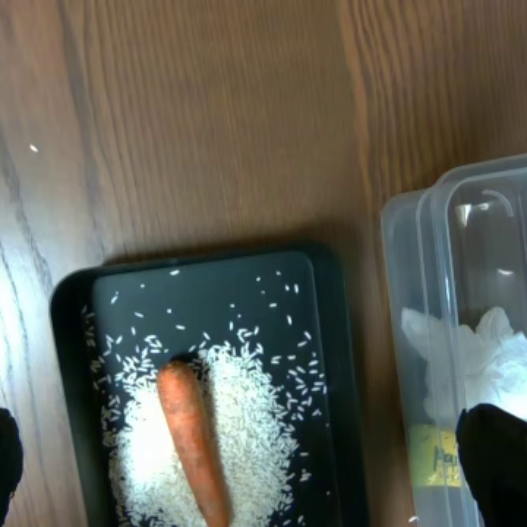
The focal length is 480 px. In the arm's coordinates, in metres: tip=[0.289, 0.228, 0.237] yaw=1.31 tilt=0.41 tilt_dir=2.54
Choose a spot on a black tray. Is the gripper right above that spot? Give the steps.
Black tray: pixel (211, 283)
Spot straight below the gripper: (185, 286)
Offset right in the image ≈ 0.019 m
Offset up in the image ≈ 0.002 m
Image right, in the arm's axes = (cos(yaw), sin(yaw)) = (cos(1.31), sin(1.31)) = (0.258, 0.966)
Image up, in the arm's axes = (-sin(yaw), cos(yaw)) = (-0.966, 0.258)
Move = offset right × image right + offset up × image up = 0.019 × (0.258, 0.966) + 0.002 × (-0.966, 0.258) = (0.003, 0.019) m
Target = tip + move = (0.289, 0.228) + (0.003, 0.019) = (0.292, 0.247) m
Length of the move = √(0.003² + 0.019²) = 0.019 m
Lined up (within 0.02 m)? 0.019 < 0.02, so yes
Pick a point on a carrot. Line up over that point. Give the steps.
Carrot: pixel (179, 390)
Spot straight below the gripper: (185, 286)
Offset right in the image ≈ -0.005 m
Offset up in the image ≈ -0.067 m
Image right, in the arm's axes = (cos(yaw), sin(yaw)) = (cos(1.31), sin(1.31)) = (0.258, 0.966)
Image up, in the arm's axes = (-sin(yaw), cos(yaw)) = (-0.966, 0.258)
Move = offset right × image right + offset up × image up = -0.005 × (0.258, 0.966) + (-0.067) × (-0.966, 0.258) = (0.063, -0.022) m
Target = tip + move = (0.289, 0.228) + (0.063, -0.022) = (0.352, 0.206) m
Length of the move = √(0.063² + (-0.022)²) = 0.067 m
Lined up before moving (within 0.02 m)? 0.067 ≥ 0.02, so no
